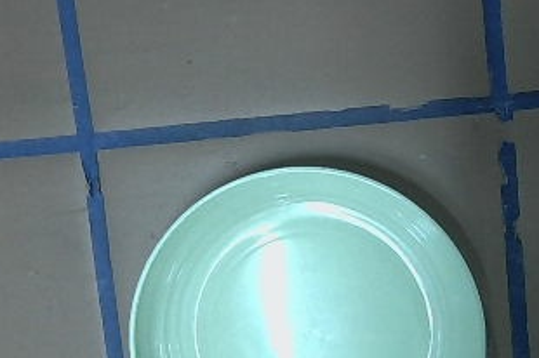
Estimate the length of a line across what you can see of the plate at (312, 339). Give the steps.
True size ≈ 20.8 cm
Edges: (129, 341), (485, 341)
Apparent size = 485 − 129 = 356 px
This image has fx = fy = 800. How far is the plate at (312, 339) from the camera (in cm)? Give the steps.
Depth = focal length × true size / apparent size = 800 × 20.8 / 356 = 46.7 cm
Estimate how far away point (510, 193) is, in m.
0.467
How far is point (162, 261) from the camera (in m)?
0.467
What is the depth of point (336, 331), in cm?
47.8
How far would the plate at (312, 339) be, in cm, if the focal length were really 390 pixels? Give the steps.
Depth = focal length × true size / apparent size = 390 × 20.8 / 356 = 22.8 cm
